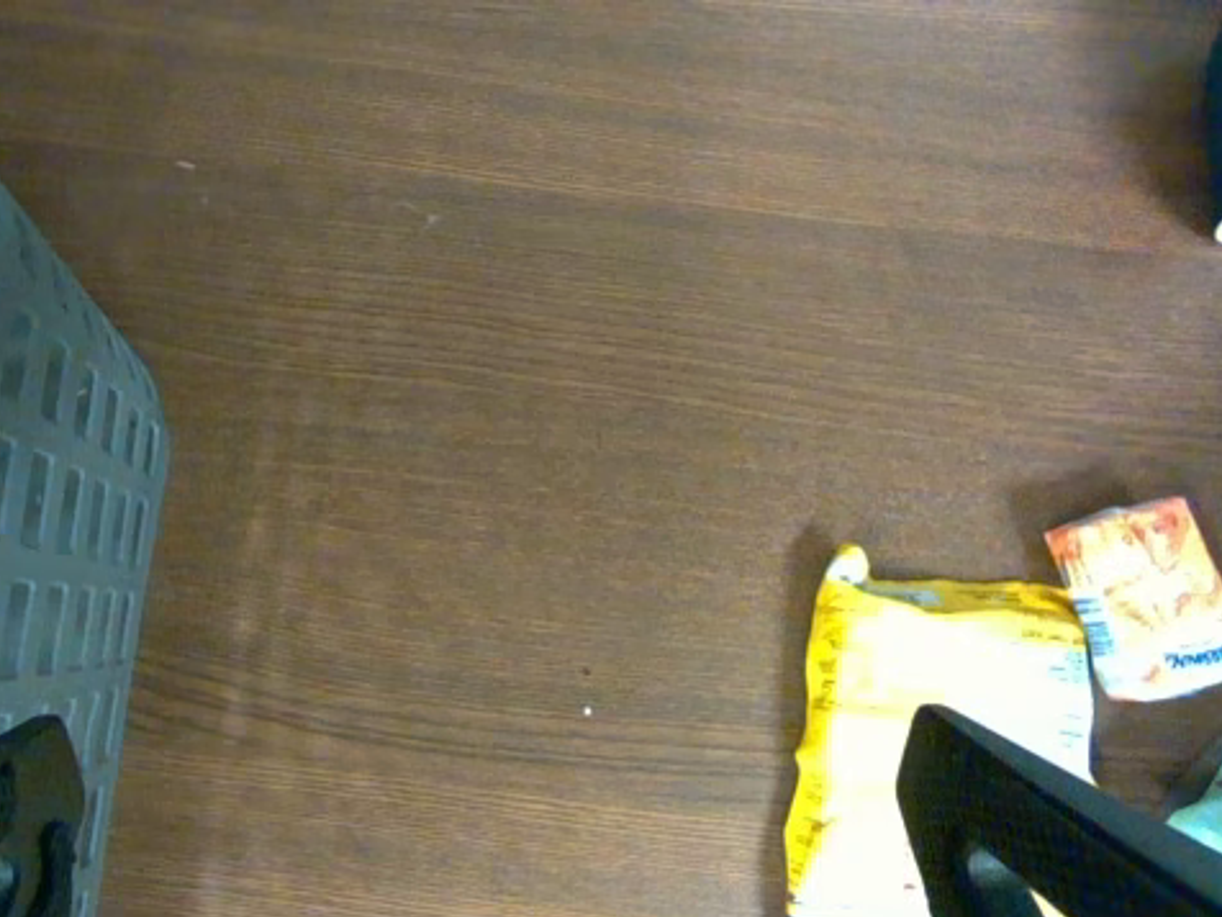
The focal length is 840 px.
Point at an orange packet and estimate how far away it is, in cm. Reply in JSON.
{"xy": [1169, 640], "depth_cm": 34.0}
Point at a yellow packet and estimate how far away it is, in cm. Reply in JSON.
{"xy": [969, 646], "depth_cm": 34.4}
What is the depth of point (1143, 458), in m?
0.384
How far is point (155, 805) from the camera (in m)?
0.353
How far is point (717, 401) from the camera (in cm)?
39.0
